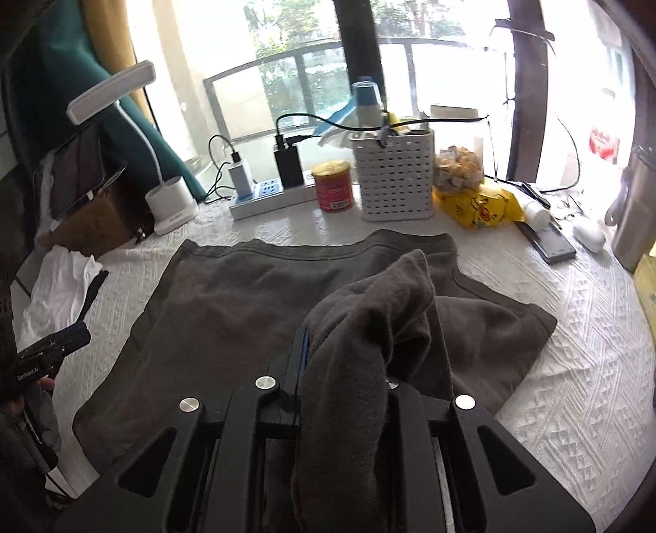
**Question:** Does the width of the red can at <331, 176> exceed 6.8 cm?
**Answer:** no

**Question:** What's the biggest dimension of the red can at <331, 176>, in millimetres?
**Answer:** 74 mm or so.

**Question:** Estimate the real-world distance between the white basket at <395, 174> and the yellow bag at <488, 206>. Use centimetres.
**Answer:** Roughly 12.3 cm.

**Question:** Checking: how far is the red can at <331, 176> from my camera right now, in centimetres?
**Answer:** Somewhere near 32.5 cm.

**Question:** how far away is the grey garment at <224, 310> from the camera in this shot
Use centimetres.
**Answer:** It's 24.2 cm away.

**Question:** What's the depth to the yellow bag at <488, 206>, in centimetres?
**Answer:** I'd estimate 25.2 cm.

